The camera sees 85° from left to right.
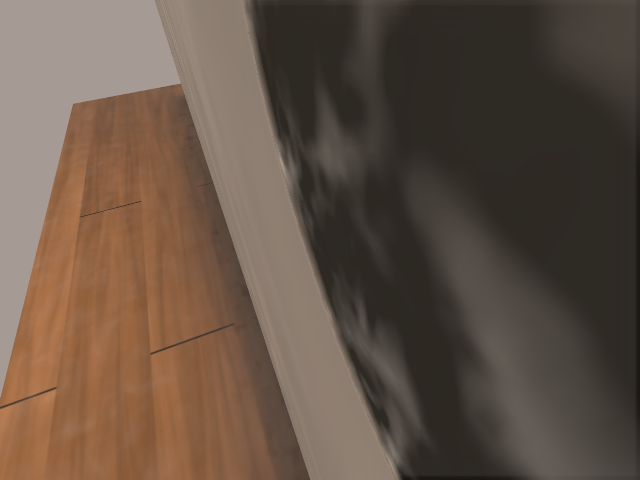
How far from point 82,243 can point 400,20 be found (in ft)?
2.887

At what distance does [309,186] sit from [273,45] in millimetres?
79

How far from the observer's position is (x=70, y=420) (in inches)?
20.03

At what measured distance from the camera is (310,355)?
3.4 centimetres

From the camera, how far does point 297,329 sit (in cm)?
3.8

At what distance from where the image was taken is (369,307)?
0.174 m

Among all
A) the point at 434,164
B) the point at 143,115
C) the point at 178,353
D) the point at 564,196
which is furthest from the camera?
the point at 143,115

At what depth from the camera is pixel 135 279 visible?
694 mm

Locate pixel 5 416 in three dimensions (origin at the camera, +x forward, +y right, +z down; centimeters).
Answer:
(51.7, -46.2, 25.9)

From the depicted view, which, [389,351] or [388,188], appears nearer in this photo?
[388,188]

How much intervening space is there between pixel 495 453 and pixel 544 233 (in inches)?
3.00

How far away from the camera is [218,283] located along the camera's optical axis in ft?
2.219

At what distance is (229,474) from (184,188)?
2.193 feet

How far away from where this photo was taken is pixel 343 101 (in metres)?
0.130

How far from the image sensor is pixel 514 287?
0.250ft

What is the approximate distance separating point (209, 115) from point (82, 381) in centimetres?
63.8

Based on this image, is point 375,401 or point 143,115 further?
point 143,115

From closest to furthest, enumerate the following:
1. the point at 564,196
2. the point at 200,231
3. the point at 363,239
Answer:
the point at 564,196, the point at 363,239, the point at 200,231

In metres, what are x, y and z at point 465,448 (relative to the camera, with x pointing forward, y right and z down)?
(0.122, 0.050, 0.072)

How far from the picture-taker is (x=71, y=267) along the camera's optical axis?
72.5 centimetres

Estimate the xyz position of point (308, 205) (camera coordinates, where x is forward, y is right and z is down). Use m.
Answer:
(0.229, -0.007, -0.022)

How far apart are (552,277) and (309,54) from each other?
5.00 inches

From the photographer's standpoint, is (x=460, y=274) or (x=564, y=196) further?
(x=460, y=274)
